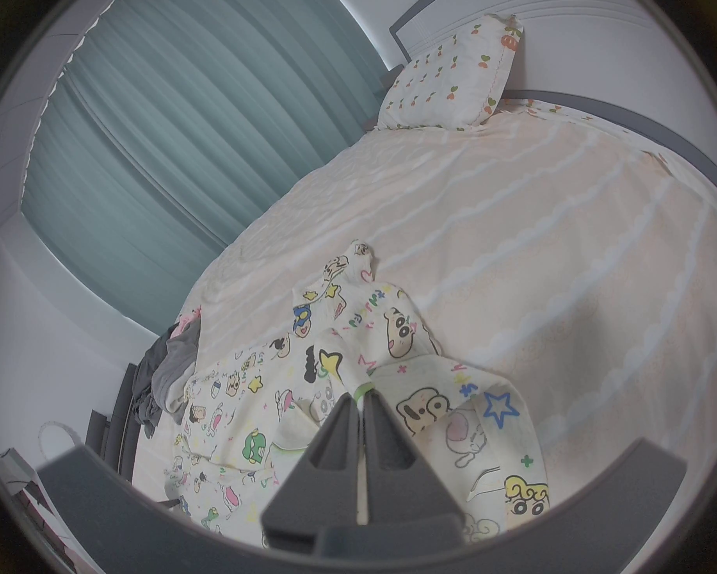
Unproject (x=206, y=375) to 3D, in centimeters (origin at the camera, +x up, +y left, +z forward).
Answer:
(-19.2, 33.2, 35.4)

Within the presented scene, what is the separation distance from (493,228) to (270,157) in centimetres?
141.4

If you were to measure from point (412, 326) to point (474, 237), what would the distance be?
126 millimetres

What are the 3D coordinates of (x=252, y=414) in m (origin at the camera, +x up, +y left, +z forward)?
(-0.173, 0.143, 0.228)

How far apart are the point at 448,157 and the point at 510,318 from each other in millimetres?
336

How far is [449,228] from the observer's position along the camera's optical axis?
0.234 metres

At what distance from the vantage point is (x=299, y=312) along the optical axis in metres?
0.283

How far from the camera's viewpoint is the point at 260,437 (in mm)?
202

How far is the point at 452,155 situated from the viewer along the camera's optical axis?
33.1 centimetres

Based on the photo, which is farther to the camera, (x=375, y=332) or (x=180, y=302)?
(x=180, y=302)

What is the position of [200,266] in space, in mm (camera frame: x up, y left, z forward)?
(170, 1333, 1436)

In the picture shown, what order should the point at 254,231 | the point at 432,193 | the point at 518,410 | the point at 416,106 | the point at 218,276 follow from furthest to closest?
1. the point at 254,231
2. the point at 218,276
3. the point at 416,106
4. the point at 432,193
5. the point at 518,410

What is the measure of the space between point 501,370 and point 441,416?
0.059 meters

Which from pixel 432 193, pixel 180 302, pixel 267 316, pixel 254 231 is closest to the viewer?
pixel 432 193

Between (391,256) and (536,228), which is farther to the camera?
(391,256)

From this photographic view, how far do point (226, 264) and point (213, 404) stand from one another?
77.1 cm

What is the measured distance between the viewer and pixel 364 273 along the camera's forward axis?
252mm

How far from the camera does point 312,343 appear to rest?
0.242m

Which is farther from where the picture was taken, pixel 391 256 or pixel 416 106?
pixel 416 106

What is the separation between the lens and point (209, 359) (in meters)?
0.401

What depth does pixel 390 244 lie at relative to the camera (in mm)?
285

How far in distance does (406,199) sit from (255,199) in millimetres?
1327

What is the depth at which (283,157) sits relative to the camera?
3.763 ft
